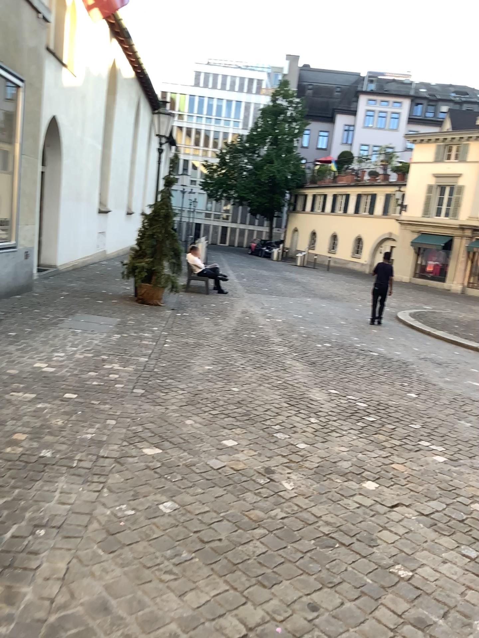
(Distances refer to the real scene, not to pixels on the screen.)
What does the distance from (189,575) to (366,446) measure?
2.17 meters

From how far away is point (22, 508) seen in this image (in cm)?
260

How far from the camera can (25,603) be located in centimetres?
195

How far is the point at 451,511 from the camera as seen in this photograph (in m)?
3.07

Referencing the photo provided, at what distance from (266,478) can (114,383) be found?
2.15m

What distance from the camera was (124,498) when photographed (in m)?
2.81

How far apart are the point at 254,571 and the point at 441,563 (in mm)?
926

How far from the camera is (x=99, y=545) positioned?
235cm

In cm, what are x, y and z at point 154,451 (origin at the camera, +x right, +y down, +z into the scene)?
(-55, 92, 351)

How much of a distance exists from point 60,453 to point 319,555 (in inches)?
67.2

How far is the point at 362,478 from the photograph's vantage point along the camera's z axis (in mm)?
3420

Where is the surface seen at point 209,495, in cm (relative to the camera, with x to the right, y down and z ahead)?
(-16, 102, 295)

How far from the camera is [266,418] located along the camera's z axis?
443cm

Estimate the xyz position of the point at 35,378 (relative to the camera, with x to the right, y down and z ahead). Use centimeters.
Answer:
(-183, 60, 478)

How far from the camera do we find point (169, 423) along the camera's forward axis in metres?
4.07

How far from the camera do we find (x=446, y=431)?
462 centimetres
